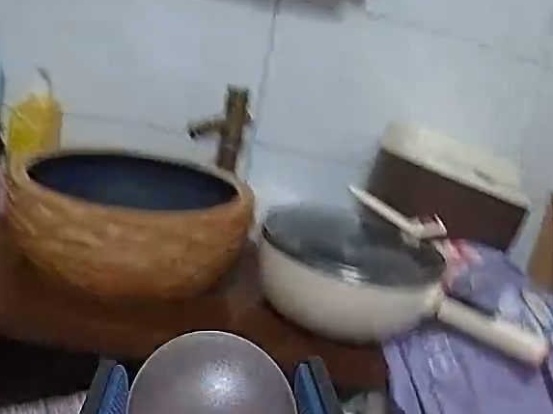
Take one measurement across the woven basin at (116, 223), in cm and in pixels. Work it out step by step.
Real size ~ 34.5 cm
Edge pixels: (7, 209), (243, 242)
Size in pixels = sqrt((243 - 7)**2 + (242 - 209)**2) = 238 px
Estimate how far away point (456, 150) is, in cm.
95.9
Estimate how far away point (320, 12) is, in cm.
108.1
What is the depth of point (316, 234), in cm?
86.3
